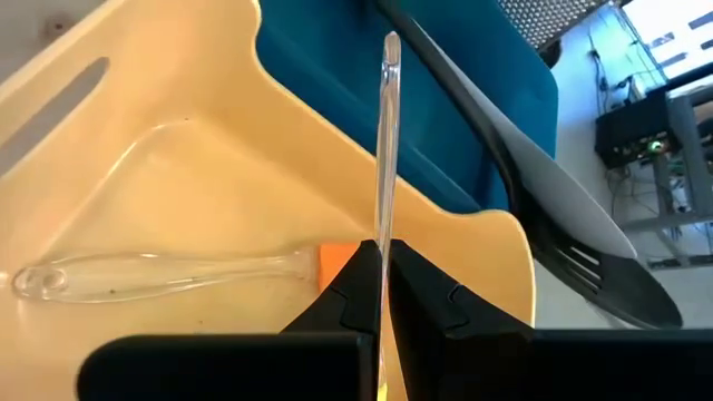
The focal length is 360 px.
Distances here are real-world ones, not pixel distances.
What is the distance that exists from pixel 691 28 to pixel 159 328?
476.2cm

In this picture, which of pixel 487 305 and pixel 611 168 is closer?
pixel 487 305

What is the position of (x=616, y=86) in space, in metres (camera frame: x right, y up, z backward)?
(2.541, 1.076, -3.476)

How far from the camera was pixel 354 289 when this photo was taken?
74 mm

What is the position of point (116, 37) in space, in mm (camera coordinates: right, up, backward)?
(-66, 45, -100)

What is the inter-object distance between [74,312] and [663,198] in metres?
3.45

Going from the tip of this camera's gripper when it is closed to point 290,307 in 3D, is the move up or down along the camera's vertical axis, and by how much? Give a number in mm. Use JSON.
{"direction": "down", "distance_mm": 38}

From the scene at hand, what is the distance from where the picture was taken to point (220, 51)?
140 mm

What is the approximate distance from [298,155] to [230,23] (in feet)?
0.23

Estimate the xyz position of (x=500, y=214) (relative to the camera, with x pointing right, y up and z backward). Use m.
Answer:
(0.077, -0.009, -0.190)

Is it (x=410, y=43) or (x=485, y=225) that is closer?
(x=485, y=225)

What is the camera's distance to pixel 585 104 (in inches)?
121.91

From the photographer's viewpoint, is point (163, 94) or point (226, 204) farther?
point (226, 204)

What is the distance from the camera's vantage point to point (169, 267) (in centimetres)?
15.8

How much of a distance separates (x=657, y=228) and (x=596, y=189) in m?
0.48

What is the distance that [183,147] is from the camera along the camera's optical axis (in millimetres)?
177

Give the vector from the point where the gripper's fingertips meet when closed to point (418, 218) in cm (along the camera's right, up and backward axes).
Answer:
(2.5, 0.6, -9.4)

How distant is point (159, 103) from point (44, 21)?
71 millimetres

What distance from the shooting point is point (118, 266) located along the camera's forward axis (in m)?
0.15

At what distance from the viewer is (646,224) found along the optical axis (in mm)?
2605

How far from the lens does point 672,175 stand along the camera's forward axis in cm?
271.3

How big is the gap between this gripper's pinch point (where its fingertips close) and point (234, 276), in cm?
9.5

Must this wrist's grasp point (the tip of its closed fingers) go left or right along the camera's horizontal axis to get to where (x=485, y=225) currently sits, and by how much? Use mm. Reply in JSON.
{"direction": "right", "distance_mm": 59}

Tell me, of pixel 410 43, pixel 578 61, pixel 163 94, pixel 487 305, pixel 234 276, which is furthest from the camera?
pixel 578 61

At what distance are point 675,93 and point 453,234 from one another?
397.6cm

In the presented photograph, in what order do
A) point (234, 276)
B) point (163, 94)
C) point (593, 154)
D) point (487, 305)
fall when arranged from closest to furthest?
point (487, 305) → point (163, 94) → point (234, 276) → point (593, 154)

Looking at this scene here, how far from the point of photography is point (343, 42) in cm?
26.9
